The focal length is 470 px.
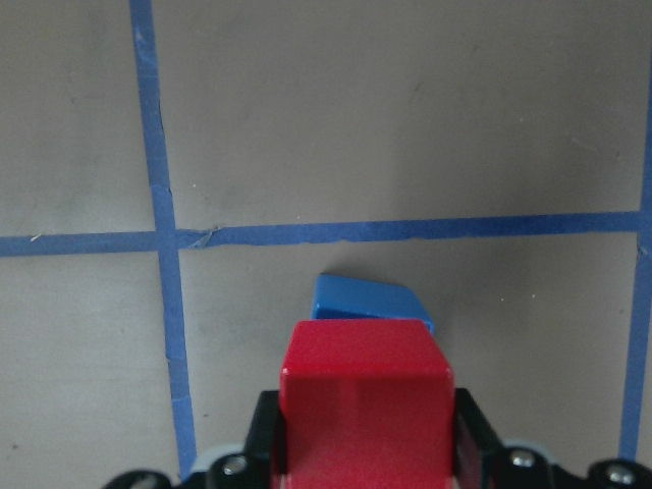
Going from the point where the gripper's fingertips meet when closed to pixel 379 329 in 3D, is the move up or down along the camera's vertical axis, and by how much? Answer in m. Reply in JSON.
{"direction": "up", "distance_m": 0.028}

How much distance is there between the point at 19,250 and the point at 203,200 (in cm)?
9.5

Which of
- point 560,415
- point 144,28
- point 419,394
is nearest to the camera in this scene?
point 419,394

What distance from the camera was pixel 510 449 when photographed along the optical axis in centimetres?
11.2

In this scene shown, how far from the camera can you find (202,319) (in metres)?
0.24

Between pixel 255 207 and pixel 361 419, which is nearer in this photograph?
pixel 361 419

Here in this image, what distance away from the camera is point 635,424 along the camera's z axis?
25.1cm

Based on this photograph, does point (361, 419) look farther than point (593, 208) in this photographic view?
No

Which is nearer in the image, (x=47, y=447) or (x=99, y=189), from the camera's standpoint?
(x=99, y=189)

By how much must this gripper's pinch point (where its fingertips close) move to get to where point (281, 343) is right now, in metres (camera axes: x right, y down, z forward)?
(-0.036, -0.007, 0.083)

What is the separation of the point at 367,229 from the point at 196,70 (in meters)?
0.11

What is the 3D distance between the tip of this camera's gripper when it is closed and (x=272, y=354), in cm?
9.3

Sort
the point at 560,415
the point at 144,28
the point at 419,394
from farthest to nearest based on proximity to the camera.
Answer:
1. the point at 560,415
2. the point at 144,28
3. the point at 419,394

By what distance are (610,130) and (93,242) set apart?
0.26 m

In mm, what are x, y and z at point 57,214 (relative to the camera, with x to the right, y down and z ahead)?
(-132, -15, 230)

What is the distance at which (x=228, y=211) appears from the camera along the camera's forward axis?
0.23 m

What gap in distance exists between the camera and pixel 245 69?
0.715 feet

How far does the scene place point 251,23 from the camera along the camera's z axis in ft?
0.70

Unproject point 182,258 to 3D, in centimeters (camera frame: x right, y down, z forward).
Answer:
(-7.2, 0.7, 23.4)

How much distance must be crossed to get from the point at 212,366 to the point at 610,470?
188 millimetres

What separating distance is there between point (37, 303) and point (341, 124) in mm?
177

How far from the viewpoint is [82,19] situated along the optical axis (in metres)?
0.21

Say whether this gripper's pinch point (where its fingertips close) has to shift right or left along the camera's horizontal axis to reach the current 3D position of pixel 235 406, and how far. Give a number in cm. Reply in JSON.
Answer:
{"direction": "left", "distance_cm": 6.0}

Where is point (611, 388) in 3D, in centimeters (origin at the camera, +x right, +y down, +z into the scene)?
(14.9, 7.6, 24.7)

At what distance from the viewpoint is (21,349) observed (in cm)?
24.3

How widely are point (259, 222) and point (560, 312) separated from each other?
158mm

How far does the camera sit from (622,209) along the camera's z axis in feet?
0.75
